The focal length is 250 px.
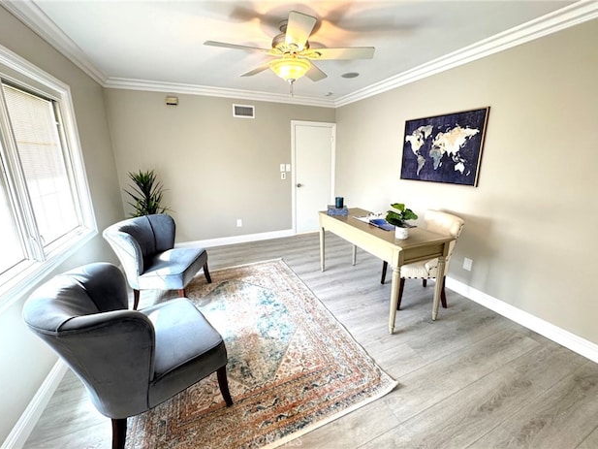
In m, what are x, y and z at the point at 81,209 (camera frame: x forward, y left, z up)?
(2.54, 2.17, 0.15)

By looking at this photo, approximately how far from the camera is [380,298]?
257 cm

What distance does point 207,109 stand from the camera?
3.70m

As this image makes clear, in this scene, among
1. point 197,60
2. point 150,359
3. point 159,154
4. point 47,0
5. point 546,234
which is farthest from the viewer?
point 159,154

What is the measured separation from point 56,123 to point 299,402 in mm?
3039

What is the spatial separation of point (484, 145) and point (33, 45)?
12.2ft

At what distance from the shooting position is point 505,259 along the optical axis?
7.36 ft

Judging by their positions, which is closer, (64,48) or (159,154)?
(64,48)

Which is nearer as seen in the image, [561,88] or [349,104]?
[561,88]

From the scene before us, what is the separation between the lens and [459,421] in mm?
1365

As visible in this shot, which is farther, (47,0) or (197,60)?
(197,60)

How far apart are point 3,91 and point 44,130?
57 centimetres

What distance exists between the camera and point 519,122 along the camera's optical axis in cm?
205

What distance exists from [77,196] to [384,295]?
10.6ft

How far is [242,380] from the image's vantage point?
5.43ft

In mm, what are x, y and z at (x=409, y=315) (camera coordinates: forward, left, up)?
(2286, -1022, -841)

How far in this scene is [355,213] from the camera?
294 cm

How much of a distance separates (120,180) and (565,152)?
473 centimetres

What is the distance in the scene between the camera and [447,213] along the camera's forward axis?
243cm

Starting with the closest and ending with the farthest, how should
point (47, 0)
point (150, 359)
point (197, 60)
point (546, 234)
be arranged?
point (150, 359) < point (47, 0) < point (546, 234) < point (197, 60)

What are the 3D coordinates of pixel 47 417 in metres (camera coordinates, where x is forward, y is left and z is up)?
(1.45, 1.43, -1.10)

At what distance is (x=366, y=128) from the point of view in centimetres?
382

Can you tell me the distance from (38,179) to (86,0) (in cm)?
131
